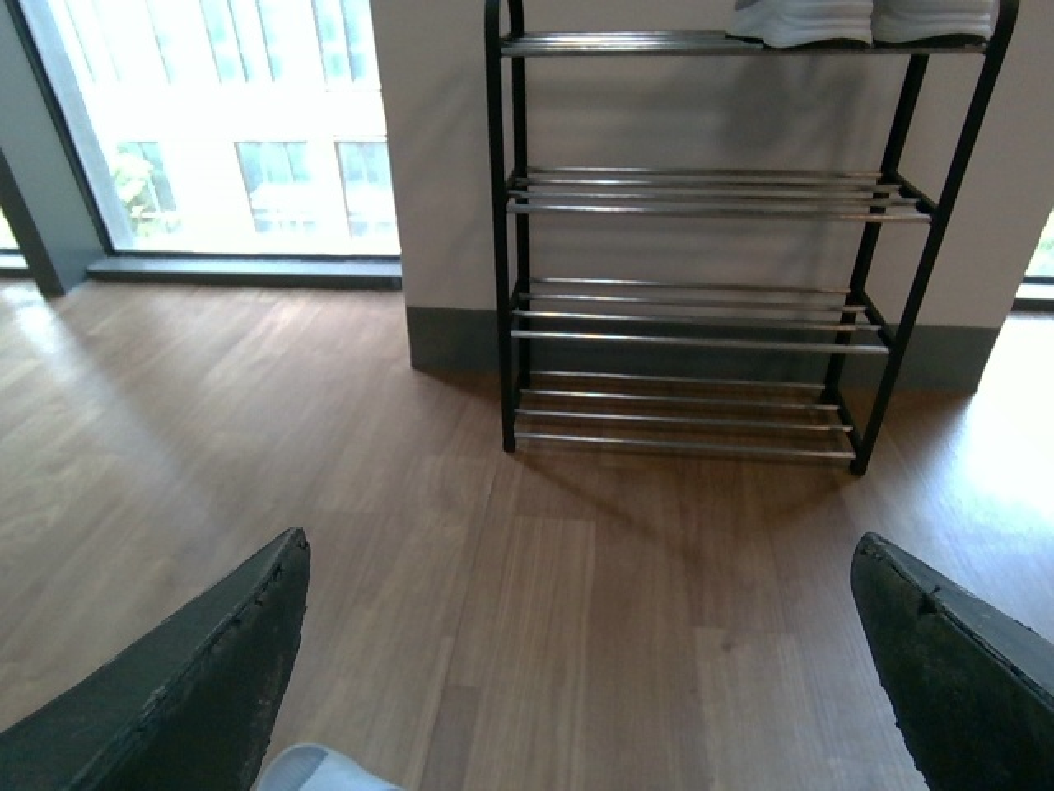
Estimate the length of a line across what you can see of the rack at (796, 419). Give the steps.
True size ~ 49.3 cm
Edges: (494, 237), (942, 237)
Apparent size = 942 - 494 = 448 px
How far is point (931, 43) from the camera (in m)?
0.577
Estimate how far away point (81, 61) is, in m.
1.429
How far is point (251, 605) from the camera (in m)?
0.080
